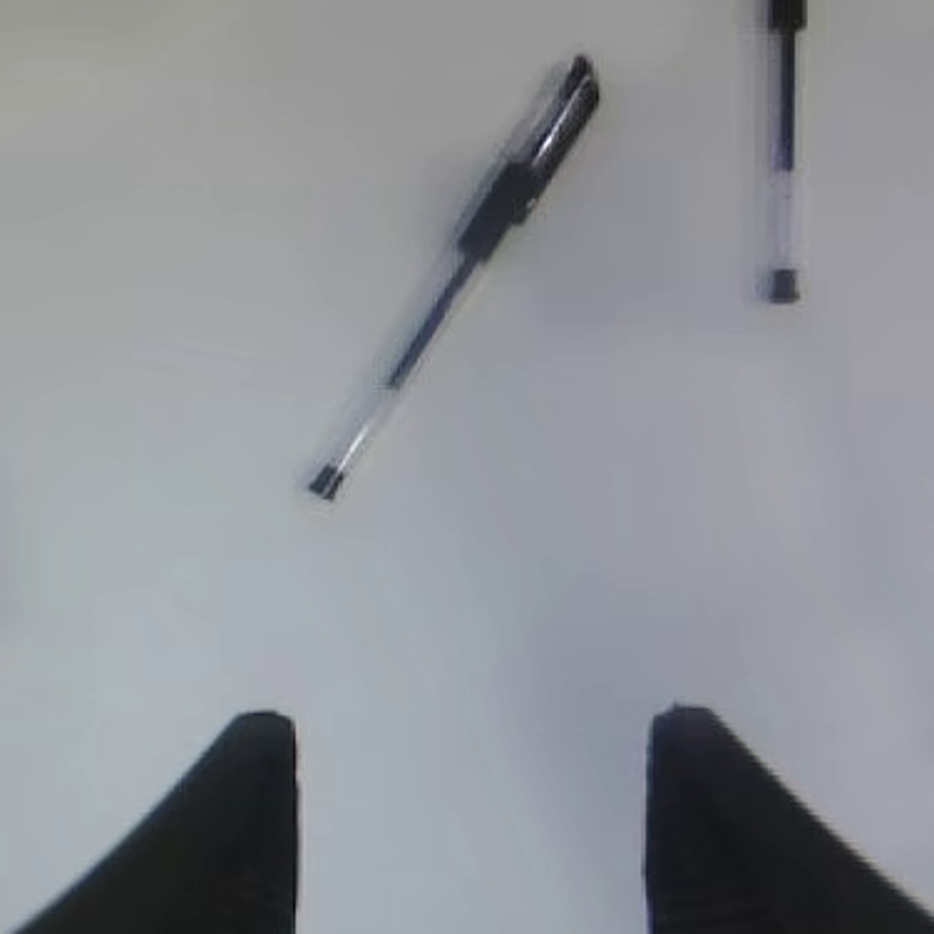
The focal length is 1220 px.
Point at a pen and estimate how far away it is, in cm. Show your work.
Position in the image: (542, 145)
Edges: (321, 498), (591, 66)
Apparent size = √((591 - 321)² + (498 - 66)²) = 509 px
Actual size ≈ 14.8 cm
Depth = focal length × actual size / apparent size = 1220 × 14.8 / 509 = 35.5 cm
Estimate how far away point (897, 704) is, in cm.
35.0
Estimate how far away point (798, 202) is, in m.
0.363
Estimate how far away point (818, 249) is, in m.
0.363
